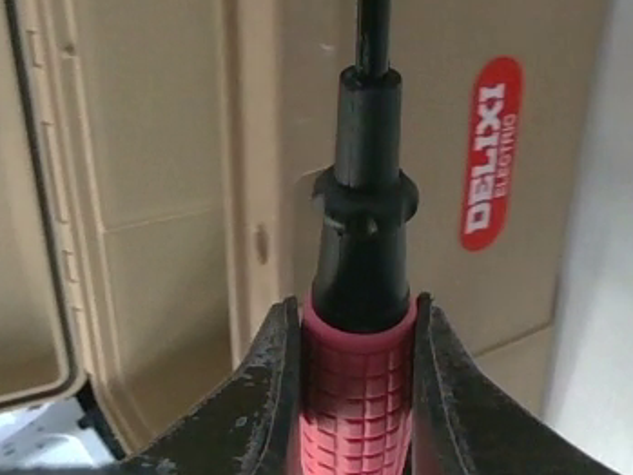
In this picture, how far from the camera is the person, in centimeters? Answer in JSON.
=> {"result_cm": null}
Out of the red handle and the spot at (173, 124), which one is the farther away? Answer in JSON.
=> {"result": "spot at (173, 124)"}
